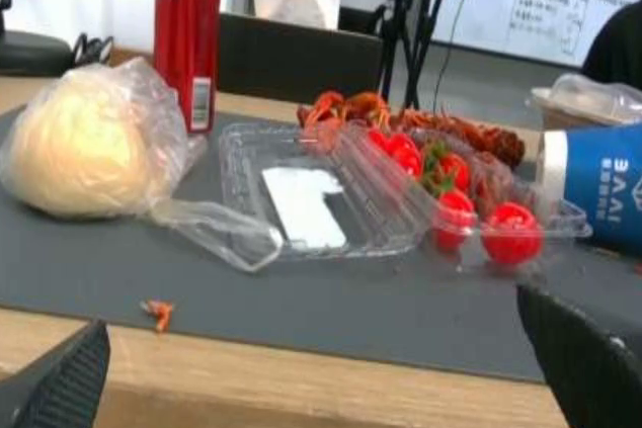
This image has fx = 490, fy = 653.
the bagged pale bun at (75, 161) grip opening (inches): 3.0
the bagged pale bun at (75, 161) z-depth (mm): 260
